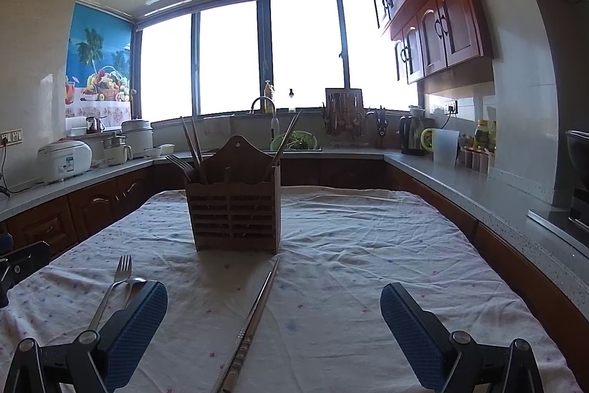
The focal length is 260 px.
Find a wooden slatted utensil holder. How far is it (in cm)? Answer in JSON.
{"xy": [235, 210], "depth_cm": 39.8}
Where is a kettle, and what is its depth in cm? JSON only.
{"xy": [411, 128], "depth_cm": 125.6}
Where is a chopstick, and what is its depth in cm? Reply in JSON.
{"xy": [261, 299], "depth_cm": 29.4}
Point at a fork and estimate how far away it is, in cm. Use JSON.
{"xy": [124, 269], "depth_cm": 35.0}
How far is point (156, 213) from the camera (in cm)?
62.4
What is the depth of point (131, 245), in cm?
44.0
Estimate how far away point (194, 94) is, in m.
2.102
